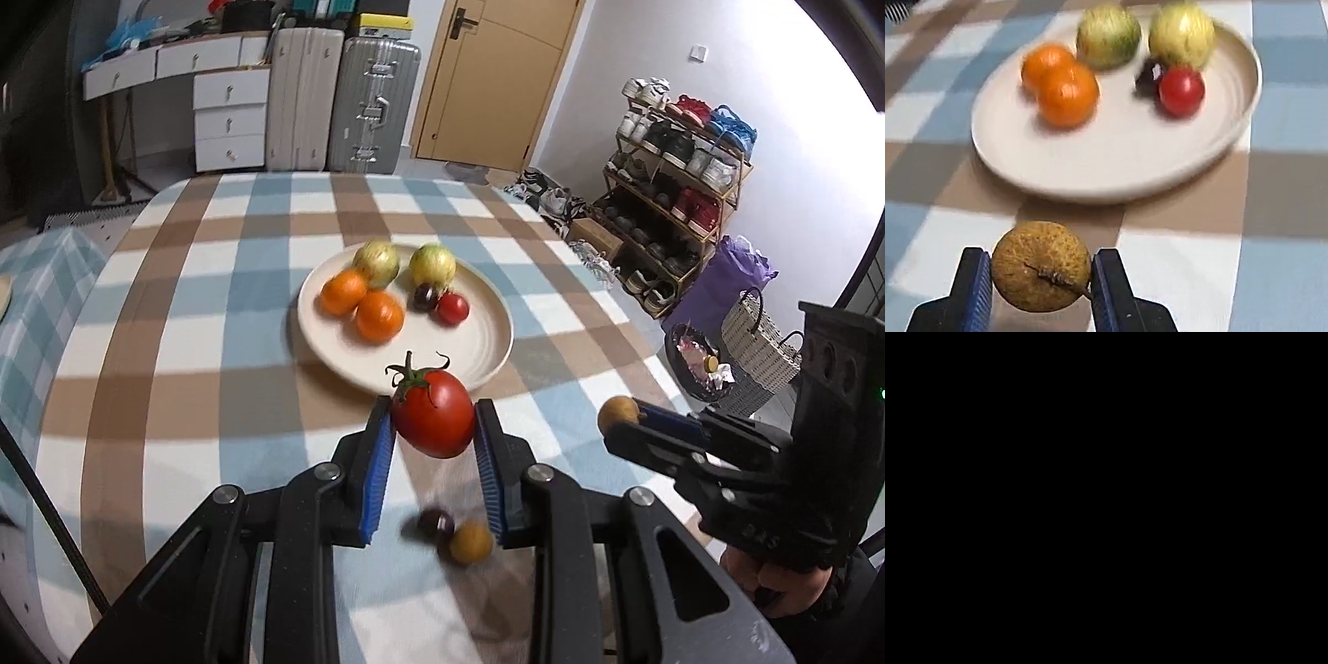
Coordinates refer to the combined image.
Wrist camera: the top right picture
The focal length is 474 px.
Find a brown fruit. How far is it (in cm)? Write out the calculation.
Location: (1042, 267)
Opposite edges: (1041, 221), (1041, 314)
Span in pixels = 314 - 221 = 93 px
Real span ≈ 2.7 cm
Distance = focal length * real span / span in pixels = 474 * 2.7 / 93 = 13.8 cm
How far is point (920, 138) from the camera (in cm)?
39.9
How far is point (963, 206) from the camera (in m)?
0.32
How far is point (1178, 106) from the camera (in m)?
0.30
